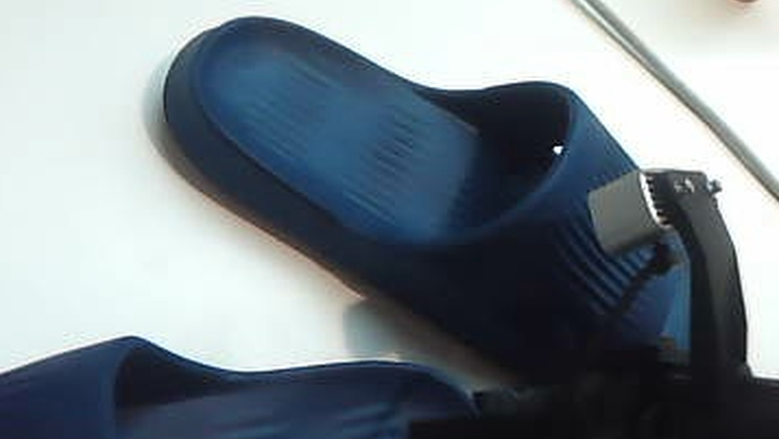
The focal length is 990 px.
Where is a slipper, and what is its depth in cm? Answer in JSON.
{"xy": [441, 197], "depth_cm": 43.4}
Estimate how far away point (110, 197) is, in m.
0.382
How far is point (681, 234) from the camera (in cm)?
33.0
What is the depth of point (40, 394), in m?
0.267
